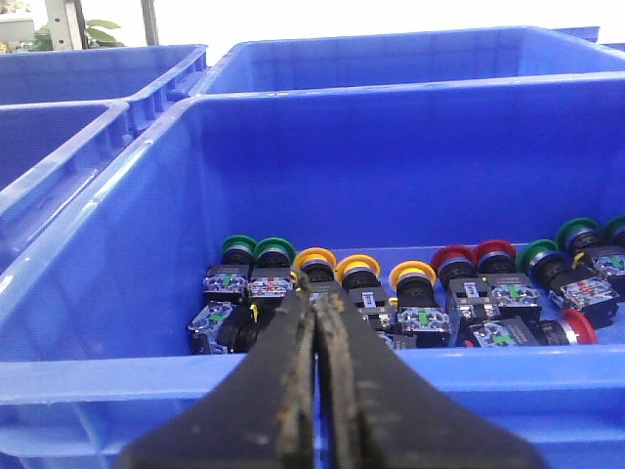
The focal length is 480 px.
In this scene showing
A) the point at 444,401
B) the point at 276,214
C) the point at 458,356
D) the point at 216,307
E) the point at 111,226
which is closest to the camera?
the point at 444,401

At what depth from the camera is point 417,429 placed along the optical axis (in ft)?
0.203

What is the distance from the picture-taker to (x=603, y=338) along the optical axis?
357 millimetres

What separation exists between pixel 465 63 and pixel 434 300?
457 millimetres

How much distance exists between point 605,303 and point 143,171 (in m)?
0.338

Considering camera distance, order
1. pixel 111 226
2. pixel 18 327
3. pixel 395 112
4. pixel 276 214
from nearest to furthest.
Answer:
pixel 18 327
pixel 111 226
pixel 395 112
pixel 276 214

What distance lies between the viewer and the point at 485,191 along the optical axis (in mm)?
442

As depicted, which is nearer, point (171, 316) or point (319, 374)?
point (319, 374)

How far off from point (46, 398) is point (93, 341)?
0.309 ft

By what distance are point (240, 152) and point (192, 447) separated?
383mm

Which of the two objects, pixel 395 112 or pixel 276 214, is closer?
pixel 395 112

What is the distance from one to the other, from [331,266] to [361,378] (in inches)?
13.51

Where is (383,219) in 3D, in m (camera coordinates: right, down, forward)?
(0.067, 0.006, 0.458)

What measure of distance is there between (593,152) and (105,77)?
641mm

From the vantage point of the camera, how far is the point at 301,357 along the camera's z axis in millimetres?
87

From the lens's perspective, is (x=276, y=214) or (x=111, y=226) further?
(x=276, y=214)

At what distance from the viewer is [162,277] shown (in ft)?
1.039

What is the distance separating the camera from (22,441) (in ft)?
0.504

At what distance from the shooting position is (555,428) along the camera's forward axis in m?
0.150

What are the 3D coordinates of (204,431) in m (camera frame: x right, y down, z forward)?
(-0.014, 0.028, 0.062)

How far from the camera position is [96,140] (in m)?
0.349

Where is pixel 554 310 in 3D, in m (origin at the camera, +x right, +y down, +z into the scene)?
(0.190, 0.077, 0.380)

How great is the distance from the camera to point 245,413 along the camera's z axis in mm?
66
